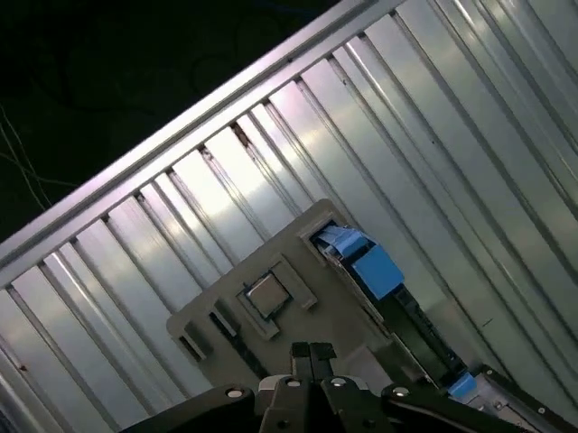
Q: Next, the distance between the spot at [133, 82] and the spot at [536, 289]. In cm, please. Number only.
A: 120.2
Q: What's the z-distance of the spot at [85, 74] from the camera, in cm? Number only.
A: 114.5
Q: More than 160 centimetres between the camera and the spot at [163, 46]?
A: No
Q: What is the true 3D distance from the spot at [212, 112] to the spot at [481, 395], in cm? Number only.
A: 39.4
